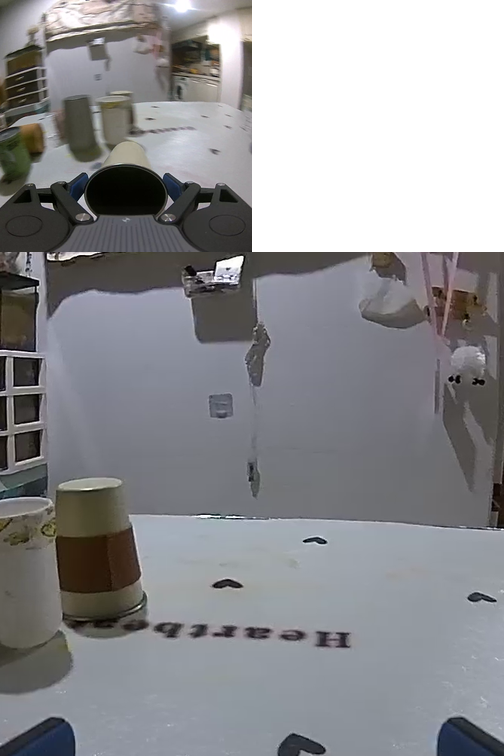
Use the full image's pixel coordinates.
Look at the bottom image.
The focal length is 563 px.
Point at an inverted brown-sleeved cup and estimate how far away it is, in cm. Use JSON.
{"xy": [99, 551], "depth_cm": 42.9}
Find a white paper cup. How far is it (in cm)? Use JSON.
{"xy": [16, 570], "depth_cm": 35.9}
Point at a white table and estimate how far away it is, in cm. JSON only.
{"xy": [400, 604], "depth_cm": 47.7}
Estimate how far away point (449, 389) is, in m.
1.205
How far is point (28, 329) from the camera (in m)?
1.224
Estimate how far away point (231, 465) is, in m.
1.345
